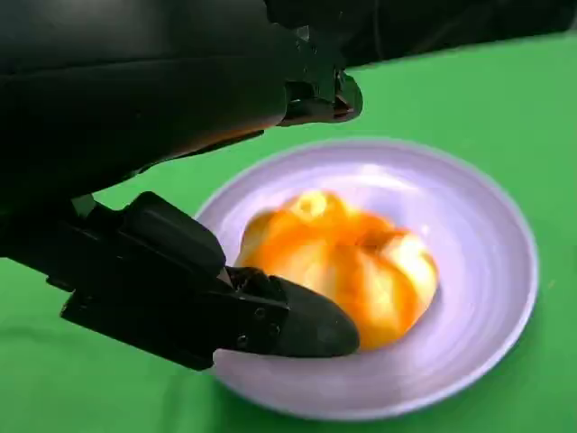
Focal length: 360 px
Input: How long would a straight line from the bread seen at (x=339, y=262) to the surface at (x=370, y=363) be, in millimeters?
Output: around 51 mm
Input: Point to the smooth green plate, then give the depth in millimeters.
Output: can't see any smooth green plate
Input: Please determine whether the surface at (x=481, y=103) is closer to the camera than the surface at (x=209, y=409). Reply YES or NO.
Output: NO
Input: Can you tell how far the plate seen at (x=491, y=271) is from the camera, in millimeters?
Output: around 188 mm
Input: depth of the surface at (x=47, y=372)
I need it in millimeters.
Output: around 200 mm
